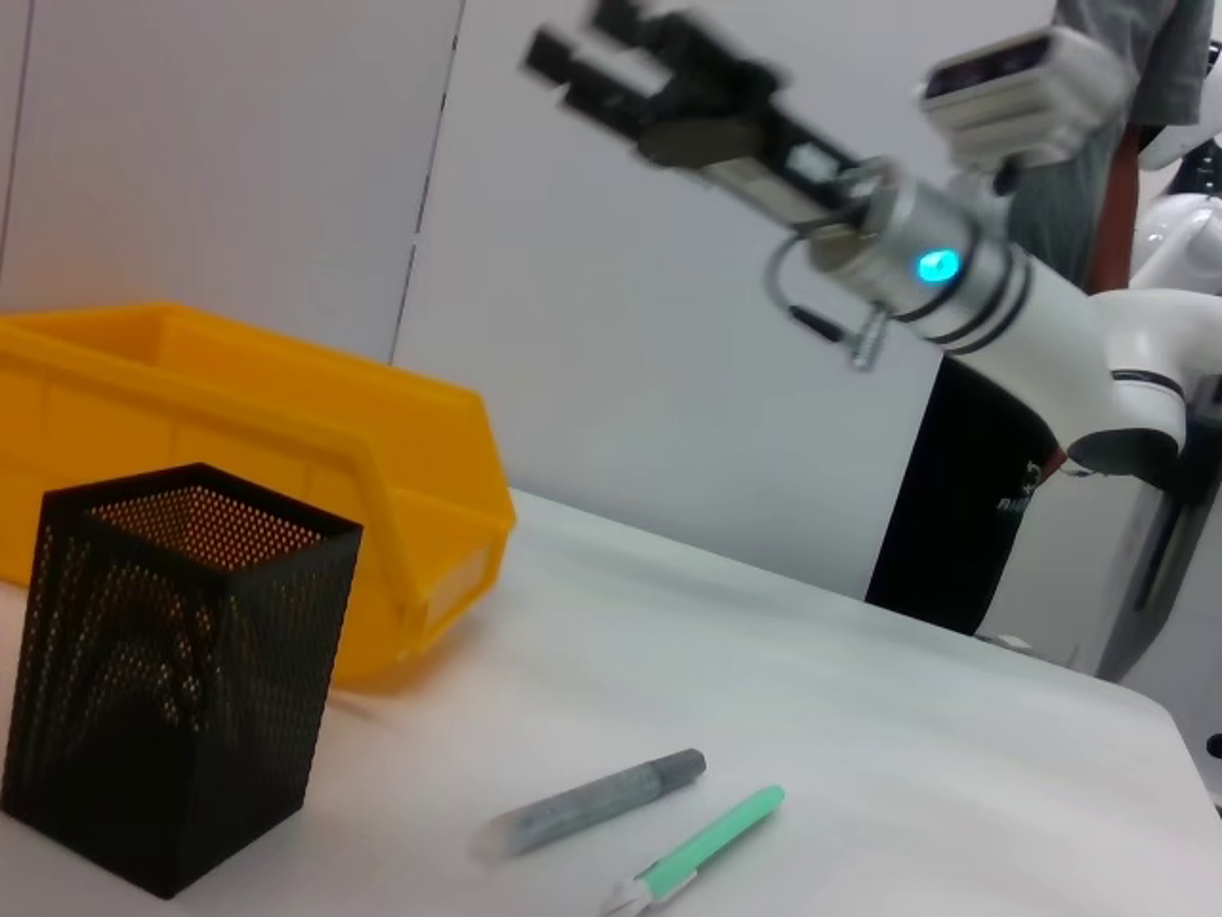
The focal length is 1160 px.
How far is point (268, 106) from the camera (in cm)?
66.3
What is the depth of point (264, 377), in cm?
61.0
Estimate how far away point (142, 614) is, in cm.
34.3
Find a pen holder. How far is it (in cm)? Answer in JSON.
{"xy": [188, 587], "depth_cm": 33.6}
